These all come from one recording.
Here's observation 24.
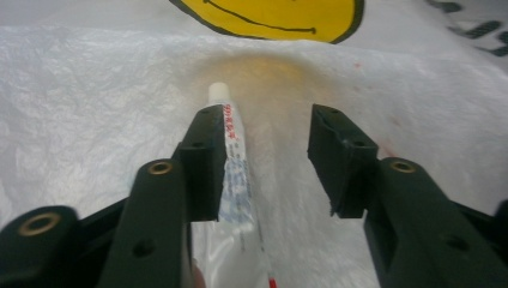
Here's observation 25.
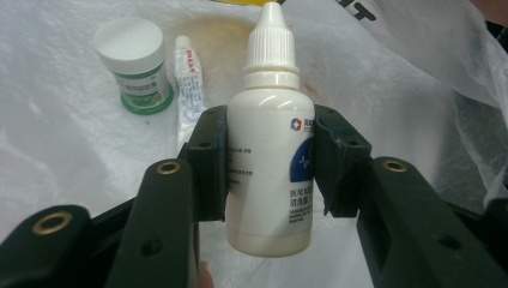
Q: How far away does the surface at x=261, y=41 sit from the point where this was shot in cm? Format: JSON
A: {"answer_cm": 8.2}
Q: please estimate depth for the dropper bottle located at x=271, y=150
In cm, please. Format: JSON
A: {"answer_cm": 7.5}
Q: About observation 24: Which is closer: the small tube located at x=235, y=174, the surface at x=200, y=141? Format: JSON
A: {"answer": "surface at x=200, y=141"}
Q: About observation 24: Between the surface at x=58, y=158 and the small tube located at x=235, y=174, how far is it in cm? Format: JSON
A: {"answer_cm": 9.9}
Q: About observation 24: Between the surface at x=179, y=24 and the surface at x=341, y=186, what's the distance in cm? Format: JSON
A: {"answer_cm": 19.8}
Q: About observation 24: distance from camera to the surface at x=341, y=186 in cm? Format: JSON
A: {"answer_cm": 8.4}
